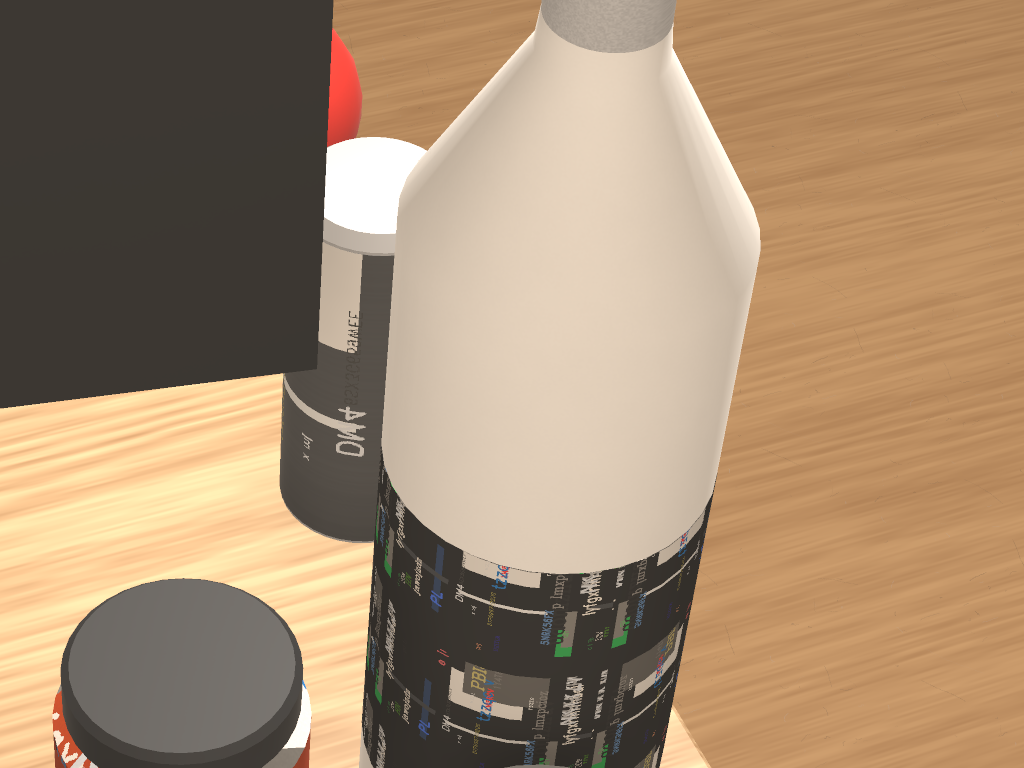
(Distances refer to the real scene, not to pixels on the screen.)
The direct distance between the spot at x=13, y=355 and the spot at x=524, y=221 works out to twenty centimetres.
Seen from the camera, of the spot at x=524, y=221 and the spot at x=220, y=130 the further one is the spot at x=220, y=130.
Seen from the camera, the spot at x=351, y=0 lies at a depth of two hundred ten centimetres.
The range from the camera to the spot at x=13, y=355 is seventy-five centimetres.
In this image, the depth of the spot at x=473, y=107 is roughly sixty-three centimetres.
The spot at x=123, y=223 has a depth from the camera of seventy-three centimetres.
From the viewpoint of this photo, the spot at x=310, y=256 is seventy-six centimetres away.
The estimated distance from the spot at x=220, y=130 to the spot at x=310, y=256 is six centimetres.
